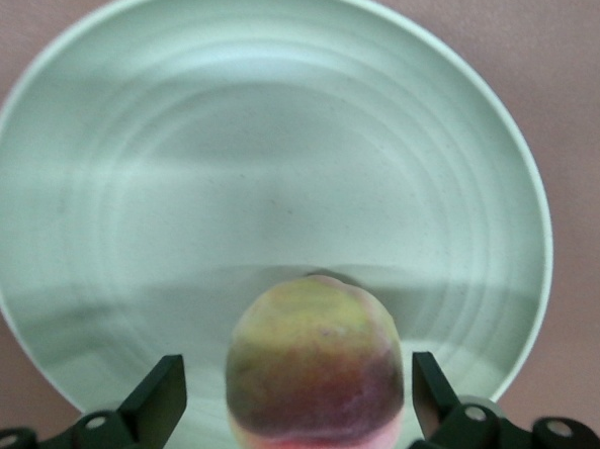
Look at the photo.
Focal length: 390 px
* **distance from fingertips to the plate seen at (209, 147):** 10 centimetres
